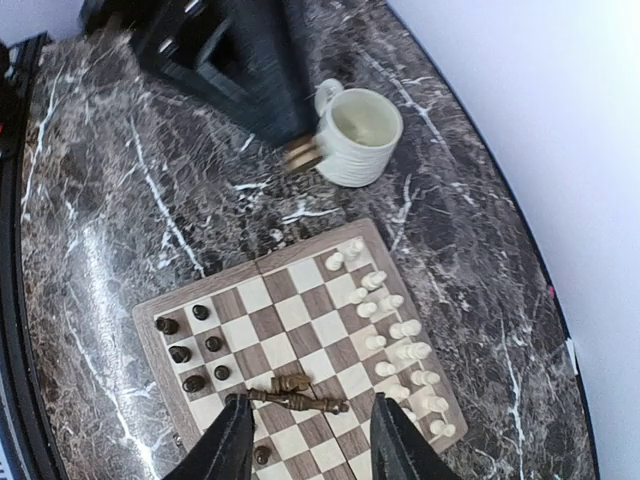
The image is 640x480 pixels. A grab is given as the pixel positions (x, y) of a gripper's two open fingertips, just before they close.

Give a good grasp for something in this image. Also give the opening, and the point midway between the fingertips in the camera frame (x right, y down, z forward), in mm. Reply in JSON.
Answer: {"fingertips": [[294, 418], [305, 363]], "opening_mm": 58, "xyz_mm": [-11, 149, 316]}

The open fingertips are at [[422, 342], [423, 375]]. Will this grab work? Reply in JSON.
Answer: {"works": false, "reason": "finger_hits_object"}

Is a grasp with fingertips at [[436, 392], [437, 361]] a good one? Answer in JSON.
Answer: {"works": false, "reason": "slips"}

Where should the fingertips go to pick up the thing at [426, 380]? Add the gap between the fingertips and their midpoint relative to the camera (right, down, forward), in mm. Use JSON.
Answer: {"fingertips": [[419, 392], [422, 363]], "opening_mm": 31, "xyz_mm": [118, 146, 333]}

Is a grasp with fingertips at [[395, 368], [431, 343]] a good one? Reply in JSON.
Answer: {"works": true}

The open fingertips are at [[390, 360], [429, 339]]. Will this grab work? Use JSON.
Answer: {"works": true}

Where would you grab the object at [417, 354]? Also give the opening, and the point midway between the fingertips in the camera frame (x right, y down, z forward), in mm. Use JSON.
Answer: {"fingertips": [[386, 348], [433, 354]], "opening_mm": 55, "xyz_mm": [102, 114, 328]}

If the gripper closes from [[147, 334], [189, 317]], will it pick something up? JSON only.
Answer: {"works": true}

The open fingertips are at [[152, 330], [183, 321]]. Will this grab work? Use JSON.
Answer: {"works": true}

